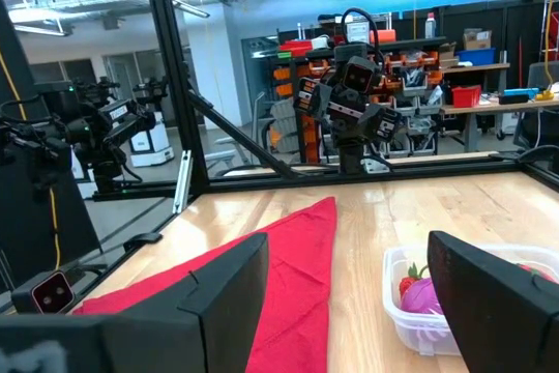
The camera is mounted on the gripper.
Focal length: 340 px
Input: Horizontal alignment with the red cloth located at (289, 350) requires moving which way, left or right? Use a full sentence.
Output: Aligning the TCP with the red cloth located at (289, 350) requires a shift to the left.
Input: In the direction the gripper is pointing, how far off is the red cloth located at (289, 350) (m)? Use a full sentence.
Output: The fingertips would come level with the red cloth located at (289, 350) after a forward move of 0.14 m.
